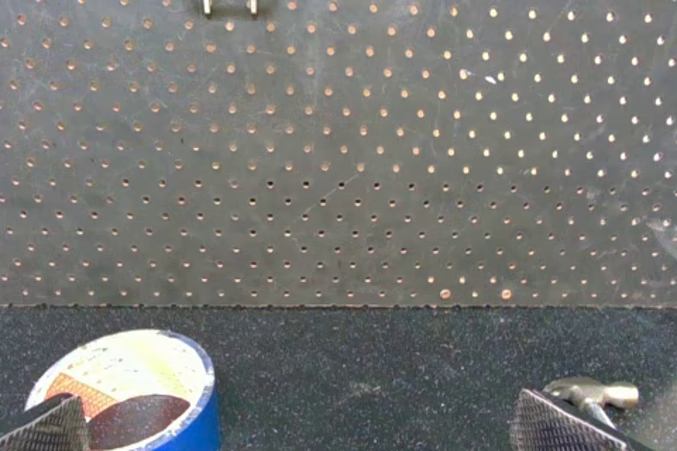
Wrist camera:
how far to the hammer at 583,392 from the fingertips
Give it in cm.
26.1 cm
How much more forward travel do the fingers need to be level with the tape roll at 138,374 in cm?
14.0 cm
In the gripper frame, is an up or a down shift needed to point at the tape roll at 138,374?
down
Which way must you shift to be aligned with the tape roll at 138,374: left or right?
left
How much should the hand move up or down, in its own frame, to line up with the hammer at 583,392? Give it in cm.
13.5 cm down
